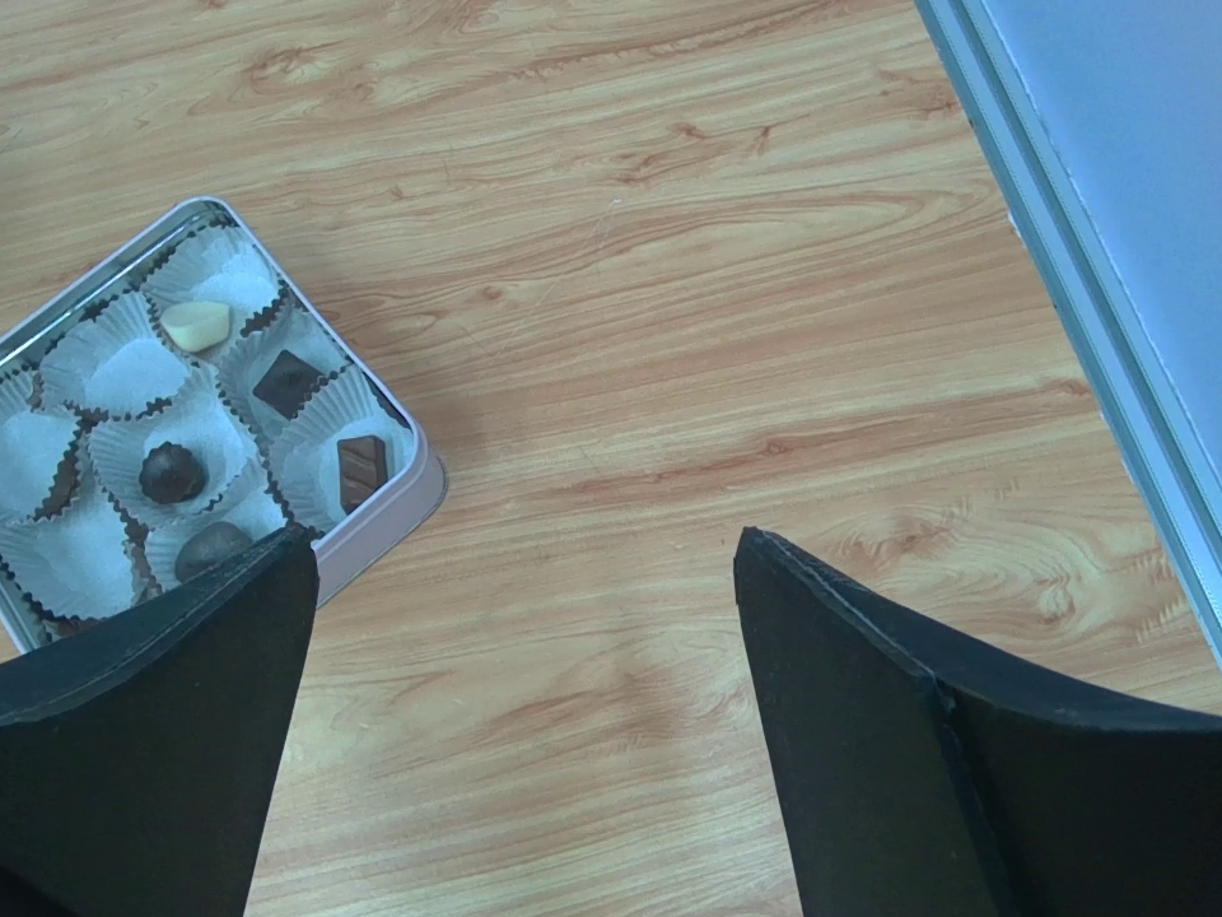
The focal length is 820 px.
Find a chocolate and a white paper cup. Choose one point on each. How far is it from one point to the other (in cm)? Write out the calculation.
Chocolate: pixel (171, 469), depth ≈ 38.0 cm
White paper cup: pixel (1, 443), depth ≈ 39.0 cm
Difference across the image ≈ 8.7 cm
Depth difference = 39.0 - 38.0 = 1.0 cm
Straight-line distance = sqrt(difference across the image^2 + depth difference^2) = sqrt(8.7^2 + 1.0^2) = 8.8 cm
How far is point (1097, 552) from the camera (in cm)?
35.2
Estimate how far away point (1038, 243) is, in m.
0.414
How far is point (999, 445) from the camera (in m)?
0.371
